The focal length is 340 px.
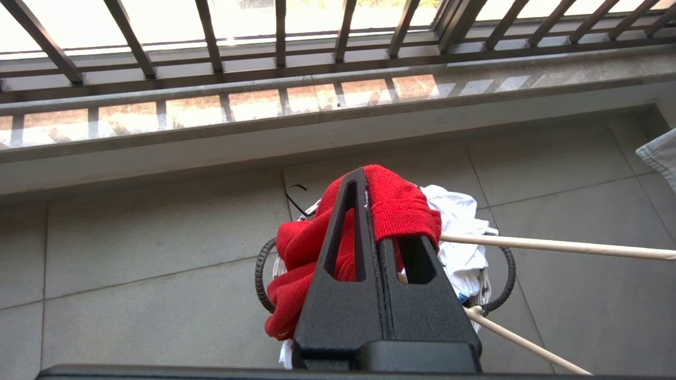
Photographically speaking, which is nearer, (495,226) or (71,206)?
(71,206)

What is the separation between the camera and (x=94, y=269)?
82.3 cm

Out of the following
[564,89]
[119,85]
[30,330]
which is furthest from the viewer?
[564,89]

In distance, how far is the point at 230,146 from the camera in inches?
31.64

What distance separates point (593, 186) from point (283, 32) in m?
1.093

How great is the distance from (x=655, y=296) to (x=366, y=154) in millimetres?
981

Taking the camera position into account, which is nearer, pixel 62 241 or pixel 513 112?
pixel 62 241

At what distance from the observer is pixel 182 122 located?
0.693 m

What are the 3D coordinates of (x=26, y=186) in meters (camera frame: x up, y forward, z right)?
(0.017, 0.768, -0.696)

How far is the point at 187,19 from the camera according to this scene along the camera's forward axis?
61.1 cm

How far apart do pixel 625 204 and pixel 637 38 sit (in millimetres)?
513

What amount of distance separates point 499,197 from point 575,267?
30.0 cm

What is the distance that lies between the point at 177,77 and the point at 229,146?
190 mm

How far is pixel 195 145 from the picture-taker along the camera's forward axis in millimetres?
759

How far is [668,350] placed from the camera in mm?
974

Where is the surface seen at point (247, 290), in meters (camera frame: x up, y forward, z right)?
(-0.242, 0.866, -0.221)

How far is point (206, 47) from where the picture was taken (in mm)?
682

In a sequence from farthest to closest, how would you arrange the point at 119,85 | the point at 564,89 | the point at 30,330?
1. the point at 564,89
2. the point at 30,330
3. the point at 119,85

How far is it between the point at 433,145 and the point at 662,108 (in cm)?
85.6

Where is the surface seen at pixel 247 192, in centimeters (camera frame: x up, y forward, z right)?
(0.5, 94.2, -24.0)

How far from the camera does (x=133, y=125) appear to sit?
674 millimetres

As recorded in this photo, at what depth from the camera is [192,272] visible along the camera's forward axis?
33.65 inches

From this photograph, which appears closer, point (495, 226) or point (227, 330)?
point (227, 330)
